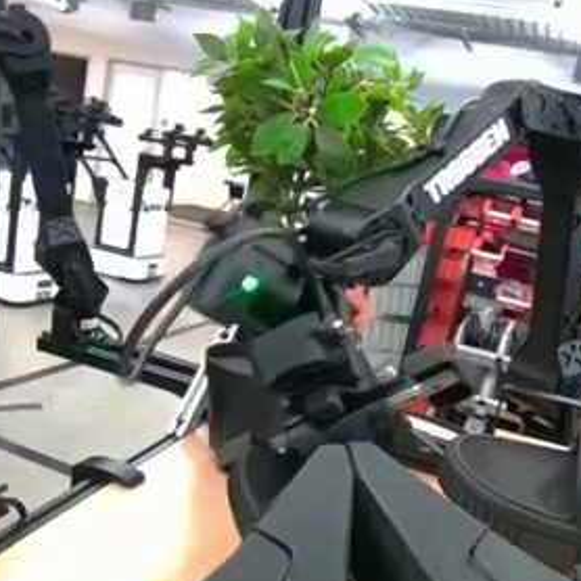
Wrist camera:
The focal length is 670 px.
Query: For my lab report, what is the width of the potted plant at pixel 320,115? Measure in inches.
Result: Maybe 6.7 in.
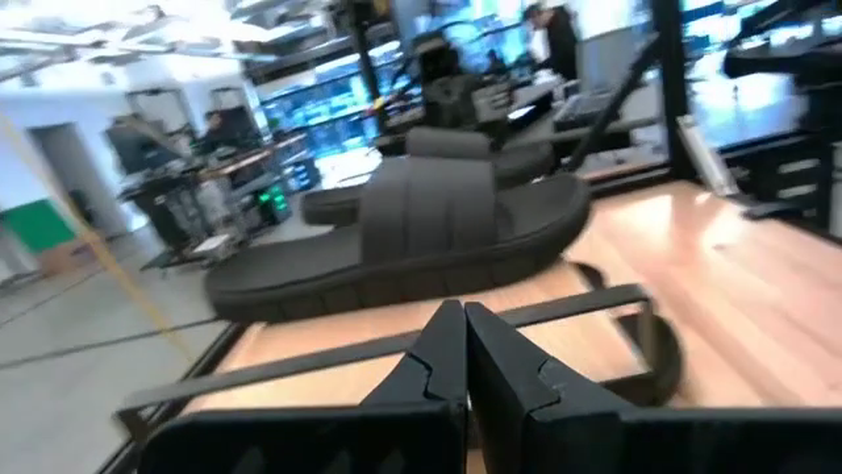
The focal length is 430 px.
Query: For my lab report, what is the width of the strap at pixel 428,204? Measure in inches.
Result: Maybe 2.9 in.
